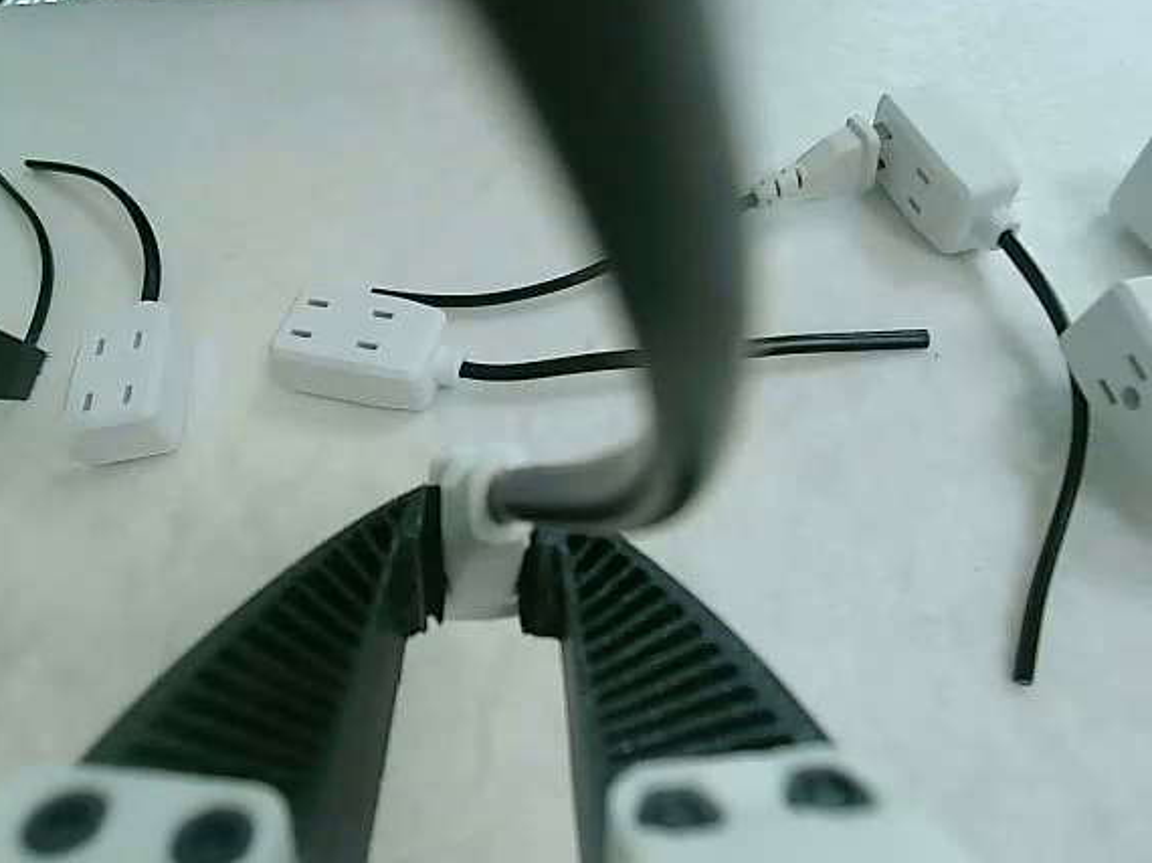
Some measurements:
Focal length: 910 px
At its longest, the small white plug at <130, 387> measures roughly five centimetres.
